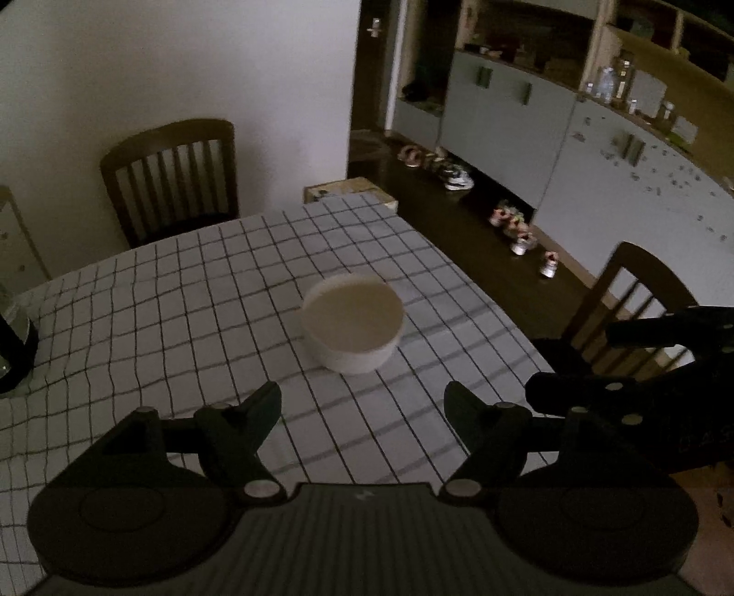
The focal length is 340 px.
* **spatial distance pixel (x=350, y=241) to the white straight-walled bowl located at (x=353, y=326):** 0.2 m.
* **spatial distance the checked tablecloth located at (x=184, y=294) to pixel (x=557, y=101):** 2.0 m.
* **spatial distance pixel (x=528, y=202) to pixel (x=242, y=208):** 1.7 m.
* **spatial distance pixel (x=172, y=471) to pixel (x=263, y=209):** 1.3 m.
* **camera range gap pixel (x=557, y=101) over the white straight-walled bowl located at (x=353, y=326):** 1.1 m.
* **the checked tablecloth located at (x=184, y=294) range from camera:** 0.4 m.
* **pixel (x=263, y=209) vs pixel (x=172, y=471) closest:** Pixel (x=172, y=471).
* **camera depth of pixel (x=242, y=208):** 1.2 m.
